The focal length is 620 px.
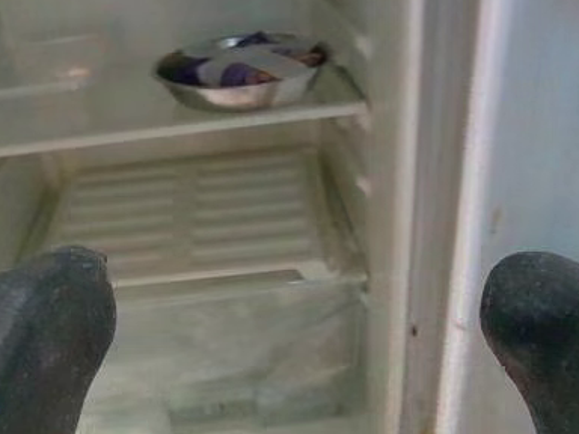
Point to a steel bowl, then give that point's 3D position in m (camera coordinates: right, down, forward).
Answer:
(242, 68), at (-0.041, -0.126, 0.527)

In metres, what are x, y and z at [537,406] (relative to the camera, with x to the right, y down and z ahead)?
(0.037, 0.029, 0.092)

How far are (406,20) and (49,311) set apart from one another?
34.3 centimetres

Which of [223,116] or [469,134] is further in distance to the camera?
[223,116]

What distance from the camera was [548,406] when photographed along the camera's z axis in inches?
3.49

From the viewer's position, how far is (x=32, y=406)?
0.069 metres

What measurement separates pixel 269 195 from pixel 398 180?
262 mm

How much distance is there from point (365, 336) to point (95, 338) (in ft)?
1.786

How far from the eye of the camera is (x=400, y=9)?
15.24 inches

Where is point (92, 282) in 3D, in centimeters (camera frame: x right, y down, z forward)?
(-3.0, 1.0, 9.0)

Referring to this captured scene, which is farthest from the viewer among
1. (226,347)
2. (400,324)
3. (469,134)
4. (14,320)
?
(226,347)

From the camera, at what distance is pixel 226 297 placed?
0.589 metres

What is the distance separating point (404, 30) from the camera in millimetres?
381

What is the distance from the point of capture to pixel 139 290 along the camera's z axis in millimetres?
587

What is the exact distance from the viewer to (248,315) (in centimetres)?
61.4

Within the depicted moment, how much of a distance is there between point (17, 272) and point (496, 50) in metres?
0.250

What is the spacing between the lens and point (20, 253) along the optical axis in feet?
2.111

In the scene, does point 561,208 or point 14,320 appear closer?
point 14,320
